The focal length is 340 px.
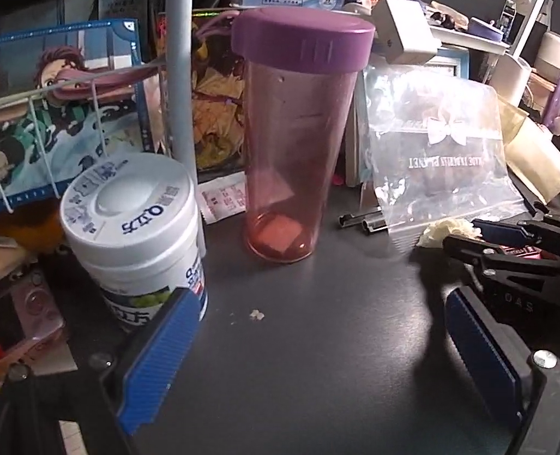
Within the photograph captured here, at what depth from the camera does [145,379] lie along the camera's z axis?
0.260 ft

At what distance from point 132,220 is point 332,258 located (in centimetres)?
15.8

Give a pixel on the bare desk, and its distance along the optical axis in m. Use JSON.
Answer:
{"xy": [324, 374], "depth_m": 0.188}

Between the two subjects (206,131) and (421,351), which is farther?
(206,131)

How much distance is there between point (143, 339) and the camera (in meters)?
0.088

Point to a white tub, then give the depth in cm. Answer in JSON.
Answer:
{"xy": [136, 233], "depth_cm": 13.3}

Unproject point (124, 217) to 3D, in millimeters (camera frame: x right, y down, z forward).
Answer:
(-71, -3, 139)

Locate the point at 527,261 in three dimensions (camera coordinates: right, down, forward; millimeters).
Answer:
(150, 25, 163)

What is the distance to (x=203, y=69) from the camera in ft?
0.795

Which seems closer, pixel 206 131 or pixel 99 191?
pixel 99 191

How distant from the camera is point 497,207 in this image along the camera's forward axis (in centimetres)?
30.4

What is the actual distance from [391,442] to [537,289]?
0.121m

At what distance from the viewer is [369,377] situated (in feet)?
0.611

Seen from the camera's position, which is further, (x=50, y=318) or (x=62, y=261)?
(x=62, y=261)

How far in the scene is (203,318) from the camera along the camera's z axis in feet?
0.689

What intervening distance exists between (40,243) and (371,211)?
0.905ft

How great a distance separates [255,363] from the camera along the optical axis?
0.191 meters

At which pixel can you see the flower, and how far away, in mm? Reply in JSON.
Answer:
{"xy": [444, 233], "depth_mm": 250}

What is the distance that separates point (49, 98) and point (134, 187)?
91mm

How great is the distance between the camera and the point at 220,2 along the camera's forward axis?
241 mm
